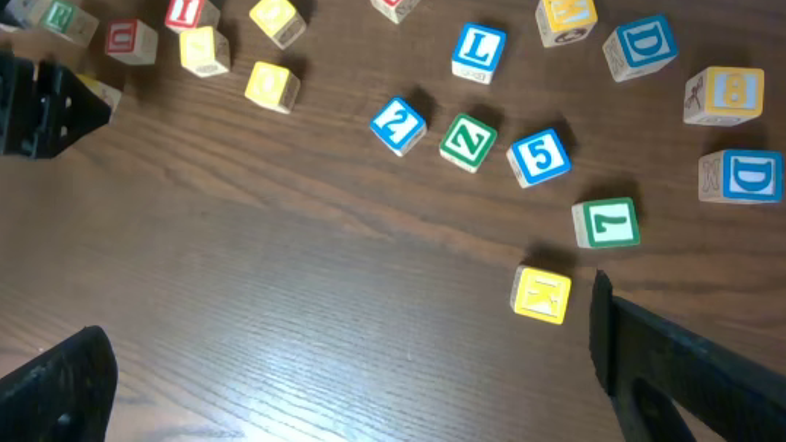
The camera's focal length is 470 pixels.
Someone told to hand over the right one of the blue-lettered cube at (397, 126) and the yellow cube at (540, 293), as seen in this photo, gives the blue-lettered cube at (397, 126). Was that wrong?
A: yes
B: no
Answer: A
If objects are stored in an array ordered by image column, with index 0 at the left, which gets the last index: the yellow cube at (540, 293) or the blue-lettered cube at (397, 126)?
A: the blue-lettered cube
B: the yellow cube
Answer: B
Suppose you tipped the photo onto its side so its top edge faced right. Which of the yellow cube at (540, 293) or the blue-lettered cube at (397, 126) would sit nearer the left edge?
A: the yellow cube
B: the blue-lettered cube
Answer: A
